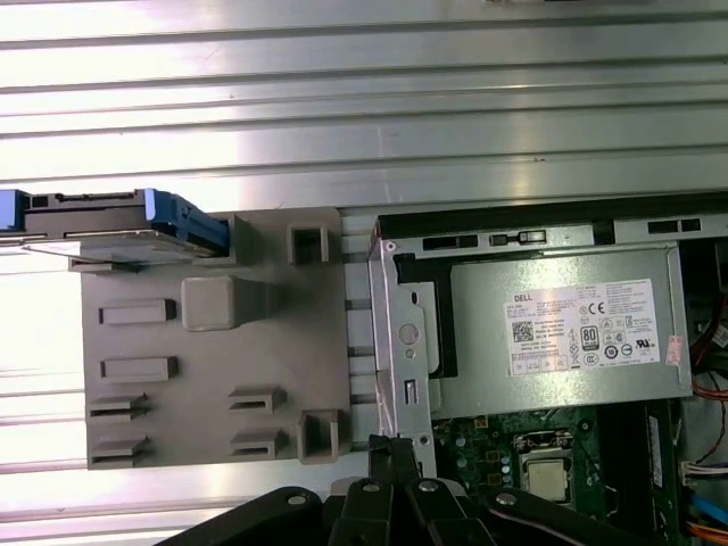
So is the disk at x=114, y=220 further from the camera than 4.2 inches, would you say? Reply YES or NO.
YES
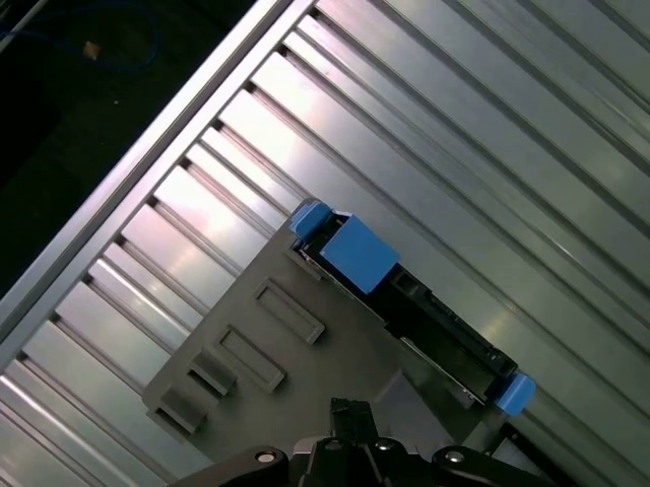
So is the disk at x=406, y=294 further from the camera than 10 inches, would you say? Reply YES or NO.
NO
